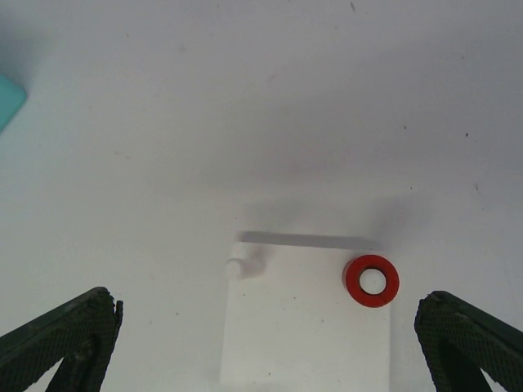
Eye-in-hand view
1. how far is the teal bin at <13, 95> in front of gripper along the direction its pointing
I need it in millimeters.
Still 276 millimeters.
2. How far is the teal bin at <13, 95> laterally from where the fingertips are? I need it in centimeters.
Approximately 26.4 centimeters to the left.
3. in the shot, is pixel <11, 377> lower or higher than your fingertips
In the shot, pixel <11, 377> appears lower than the fingertips.
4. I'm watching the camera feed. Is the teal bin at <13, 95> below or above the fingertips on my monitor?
The teal bin at <13, 95> appears above the fingertips in the photo.
